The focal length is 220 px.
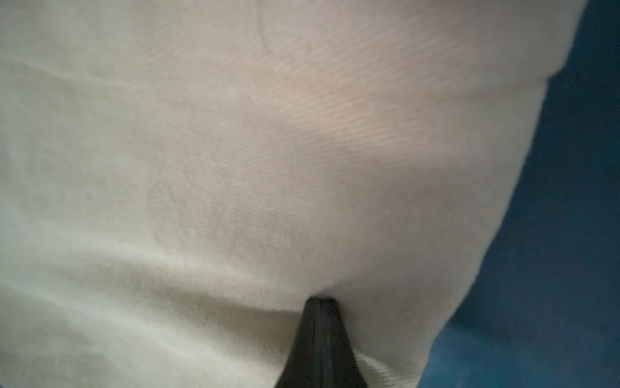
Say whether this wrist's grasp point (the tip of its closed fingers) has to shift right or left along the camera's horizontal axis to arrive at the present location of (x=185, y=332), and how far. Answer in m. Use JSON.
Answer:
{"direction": "left", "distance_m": 0.056}

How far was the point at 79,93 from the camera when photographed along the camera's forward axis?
72 millimetres

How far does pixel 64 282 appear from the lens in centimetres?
10.2

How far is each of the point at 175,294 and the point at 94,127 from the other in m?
0.066

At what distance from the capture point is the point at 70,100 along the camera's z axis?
0.240 ft

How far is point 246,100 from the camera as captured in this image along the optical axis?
0.205 ft

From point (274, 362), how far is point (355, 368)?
0.052 m

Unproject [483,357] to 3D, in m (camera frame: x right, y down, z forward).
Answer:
(0.066, 0.059, 0.083)

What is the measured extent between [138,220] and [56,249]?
52 millimetres

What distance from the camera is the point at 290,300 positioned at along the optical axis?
3.57 inches

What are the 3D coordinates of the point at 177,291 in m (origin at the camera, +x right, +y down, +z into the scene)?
(-0.057, 0.039, 0.092)

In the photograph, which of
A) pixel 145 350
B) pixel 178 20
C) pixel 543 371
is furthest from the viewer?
pixel 145 350

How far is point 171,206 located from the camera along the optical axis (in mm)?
78

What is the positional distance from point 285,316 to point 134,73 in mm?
97

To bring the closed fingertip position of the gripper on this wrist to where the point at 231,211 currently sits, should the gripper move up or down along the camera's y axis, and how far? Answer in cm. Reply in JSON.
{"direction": "up", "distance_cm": 4.4}

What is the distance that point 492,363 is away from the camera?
0.083m

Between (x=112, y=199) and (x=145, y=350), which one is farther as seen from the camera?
(x=145, y=350)

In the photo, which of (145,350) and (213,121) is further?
(145,350)

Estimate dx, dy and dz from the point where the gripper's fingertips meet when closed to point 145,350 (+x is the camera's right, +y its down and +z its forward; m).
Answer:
(-0.082, 0.022, 0.012)

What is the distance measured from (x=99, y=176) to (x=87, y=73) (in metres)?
0.033

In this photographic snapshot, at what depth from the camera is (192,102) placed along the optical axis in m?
0.066

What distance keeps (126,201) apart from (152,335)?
63 mm

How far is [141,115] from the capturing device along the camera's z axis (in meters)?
0.070

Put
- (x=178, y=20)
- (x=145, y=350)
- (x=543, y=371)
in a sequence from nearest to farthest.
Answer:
(x=178, y=20) < (x=543, y=371) < (x=145, y=350)

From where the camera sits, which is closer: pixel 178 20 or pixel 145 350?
pixel 178 20

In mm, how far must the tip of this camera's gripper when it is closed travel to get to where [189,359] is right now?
65

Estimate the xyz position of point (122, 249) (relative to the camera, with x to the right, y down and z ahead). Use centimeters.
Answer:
(-7.8, 2.2, 9.0)
